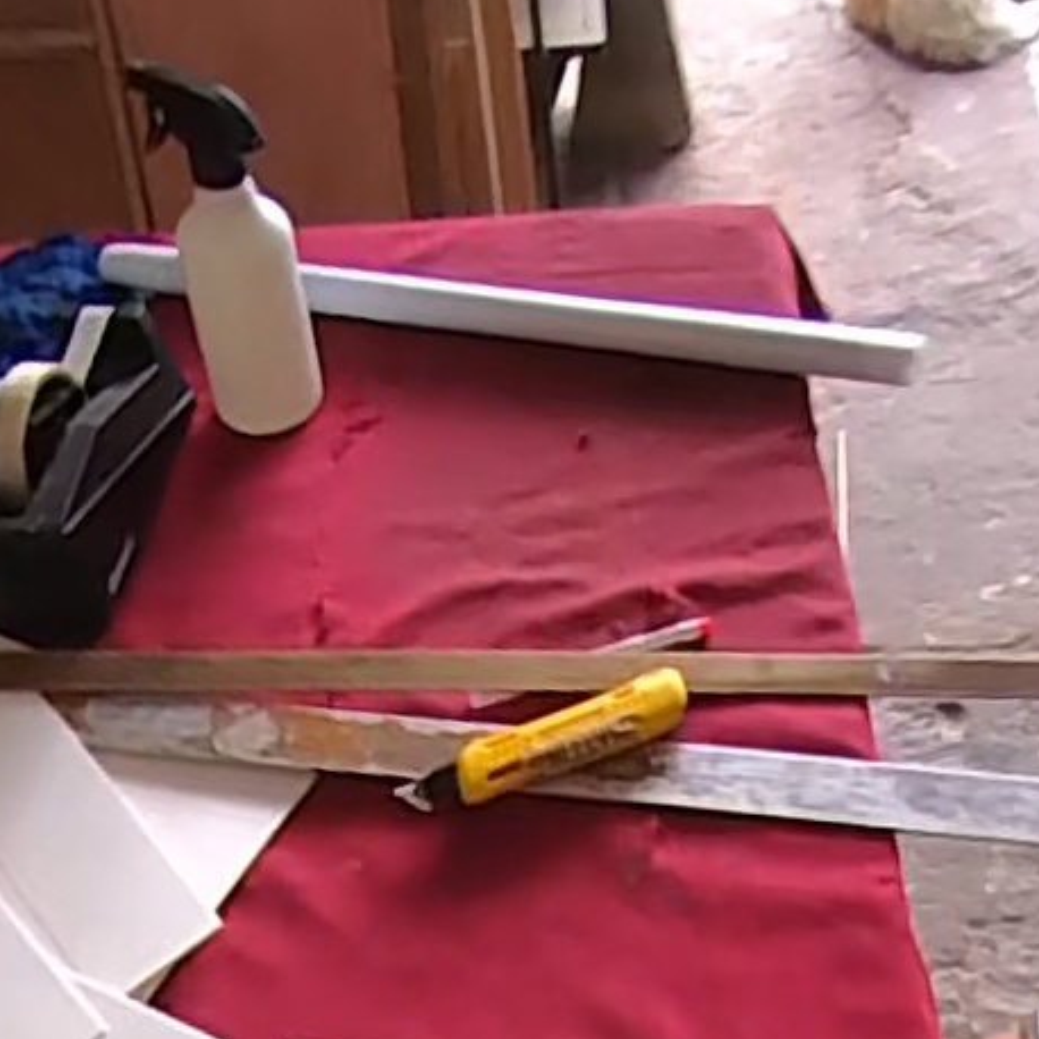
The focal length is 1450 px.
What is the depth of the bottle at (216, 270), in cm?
89.6
